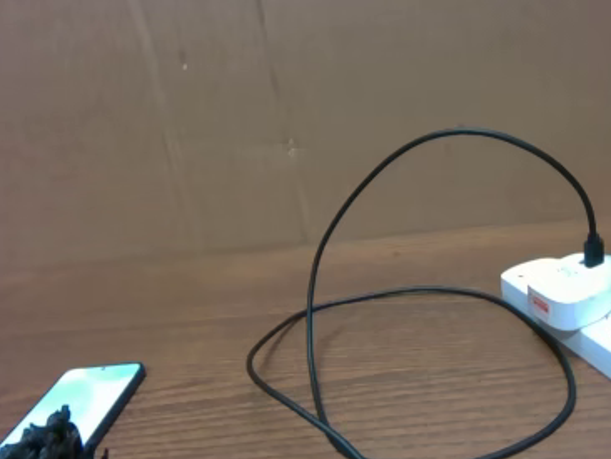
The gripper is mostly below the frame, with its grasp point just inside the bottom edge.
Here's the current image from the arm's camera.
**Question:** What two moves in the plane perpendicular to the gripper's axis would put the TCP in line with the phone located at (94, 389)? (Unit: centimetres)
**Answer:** Left: 22.4 cm and down: 20.9 cm

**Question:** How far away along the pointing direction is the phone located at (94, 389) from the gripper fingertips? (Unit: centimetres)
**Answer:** 27.8 cm

